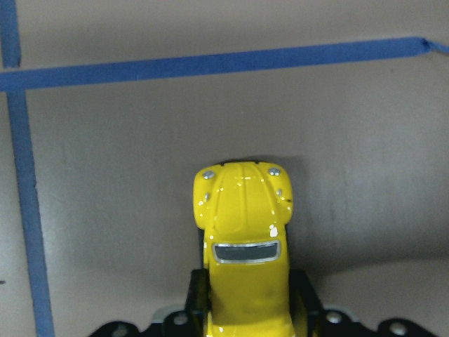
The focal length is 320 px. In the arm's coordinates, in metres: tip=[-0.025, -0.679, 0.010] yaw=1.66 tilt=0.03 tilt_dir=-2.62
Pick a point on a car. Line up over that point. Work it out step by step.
Car: pixel (242, 198)
Going straight down, the gripper lands at: (251, 286)
Gap right in the picture ≈ -0.005 m
Gap up in the picture ≈ 0.046 m
Picture right, in the arm's axes = (cos(yaw), sin(yaw)) = (cos(1.66), sin(1.66)) = (-0.089, 0.996)
Picture up, in the arm's axes = (-sin(yaw), cos(yaw)) = (-0.996, -0.089)
Move = gap right · picture right + gap up · picture up = -0.005 · (-0.089, 0.996) + 0.046 · (-0.996, -0.089) = (-0.045, -0.009) m
New position = tip + move = (-0.025, -0.679) + (-0.045, -0.009) = (-0.070, -0.688) m
Length of the move = √((-0.045)² + (-0.009)²) = 0.046 m
Lined up before moving (within 0.02 m)? 0.046 ≥ 0.02, so no
